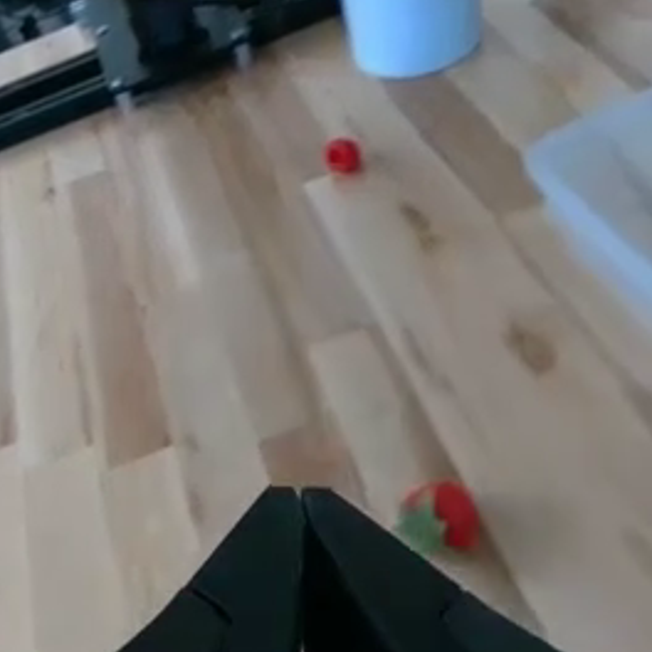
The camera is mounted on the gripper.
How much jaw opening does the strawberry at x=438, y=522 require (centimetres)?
3.4 cm
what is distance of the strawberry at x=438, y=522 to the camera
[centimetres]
35.3 cm
